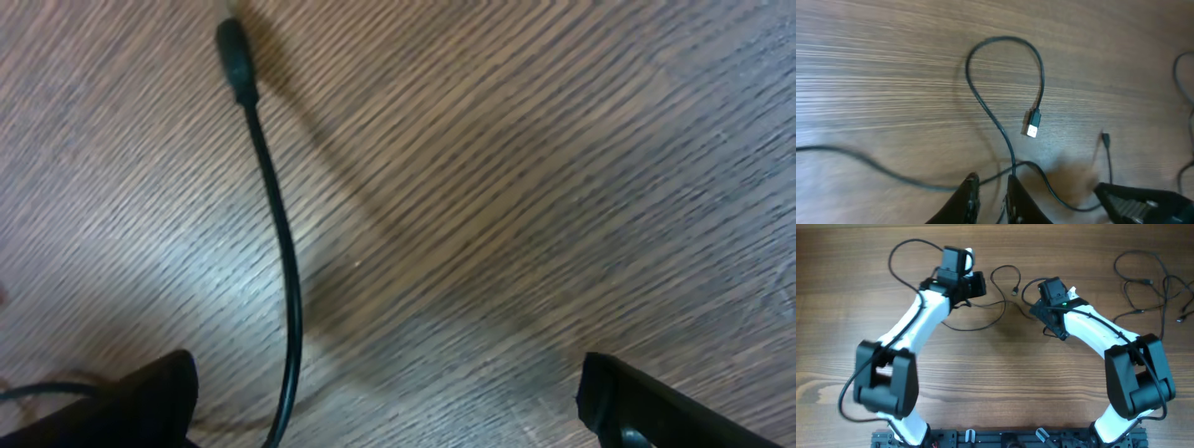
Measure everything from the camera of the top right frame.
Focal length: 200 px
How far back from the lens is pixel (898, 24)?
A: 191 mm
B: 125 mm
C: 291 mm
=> A
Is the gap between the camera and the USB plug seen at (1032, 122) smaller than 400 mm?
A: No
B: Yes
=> B
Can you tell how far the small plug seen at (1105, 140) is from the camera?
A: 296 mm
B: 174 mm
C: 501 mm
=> A
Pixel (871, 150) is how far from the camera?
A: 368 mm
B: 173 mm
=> B
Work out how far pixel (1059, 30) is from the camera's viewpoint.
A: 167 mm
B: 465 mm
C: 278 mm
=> C
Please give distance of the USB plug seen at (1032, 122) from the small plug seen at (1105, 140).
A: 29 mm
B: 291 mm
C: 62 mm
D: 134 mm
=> D
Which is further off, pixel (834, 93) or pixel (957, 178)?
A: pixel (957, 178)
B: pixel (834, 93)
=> A
